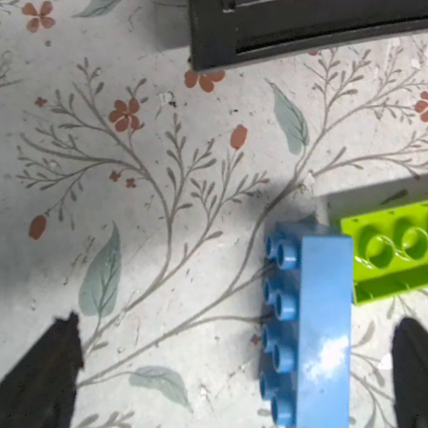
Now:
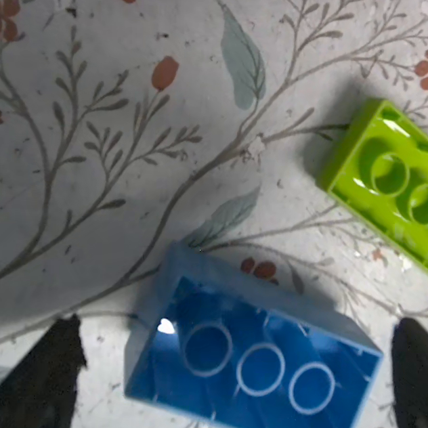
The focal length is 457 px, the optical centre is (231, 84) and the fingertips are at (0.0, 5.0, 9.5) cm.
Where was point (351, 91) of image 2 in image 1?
[370, 131]
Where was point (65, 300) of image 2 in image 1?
[189, 310]
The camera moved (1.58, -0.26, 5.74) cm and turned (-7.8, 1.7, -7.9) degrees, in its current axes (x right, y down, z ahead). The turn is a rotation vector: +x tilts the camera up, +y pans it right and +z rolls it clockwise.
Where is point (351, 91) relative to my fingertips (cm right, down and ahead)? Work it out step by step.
Same point in image 1: (370, 131)
Lens distortion: small
Corrected for the turn = (370, 131) rotated by (7.8, -1.7, 7.9) degrees = (351, 86)
Disparity in y = 86 - 91 = -5 px, too small to triangulate
Depth by eye ≈ 14.7 cm
Right of the camera = (x - centre x) × depth / focal length = (351 - 231) × 14.7 / 457 = 3.9 cm
Down from the camera = (y - centre y) × depth / focal length = (91 - 84) × 14.7 / 457 = 0.2 cm
Offset = (right, down, depth) - fingertips = (3.9, 0.2, 14.7) - (0.0, 5.0, 9.5) = (3.9, -4.8, 5.2) cm
Between the fingers? no
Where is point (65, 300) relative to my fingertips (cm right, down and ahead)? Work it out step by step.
Same point in image 1: (189, 310)
Lens distortion: small
Corrected for the turn = (189, 310) rotated by (7.8, -1.7, 7.9) degrees = (153, 230)
Disparity in x = 153 - 65 = 88 px
Pixels from centre = 153 - 231 = -78 px
Depth = (focal length × move right - pixels from centre × move ahead) / disparity = (457 × 1.58 - (-78) × 5.74) / 88 = (722.06 - (-447.72)) / 88 = 1169.78 / 88 = 13.3 cm
Right of the camera ≈ -4.8 cm
Down from the camera ≈ 5.9 cm
Offset = (right, down, depth) - fingertips = (-4.8, 5.9, 13.3) - (0.0, 5.0, 9.5) = (-4.8, 0.9, 3.8) cm
Between the fingers? no
